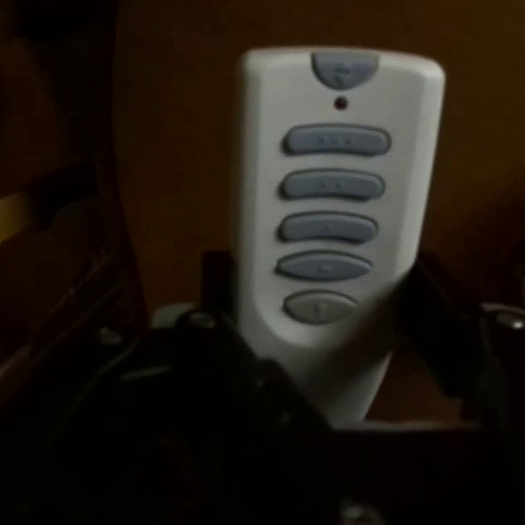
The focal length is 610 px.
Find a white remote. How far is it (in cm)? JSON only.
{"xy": [341, 105], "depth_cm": 13.1}
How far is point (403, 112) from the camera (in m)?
0.132
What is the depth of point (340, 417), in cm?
16.7
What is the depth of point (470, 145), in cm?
34.1
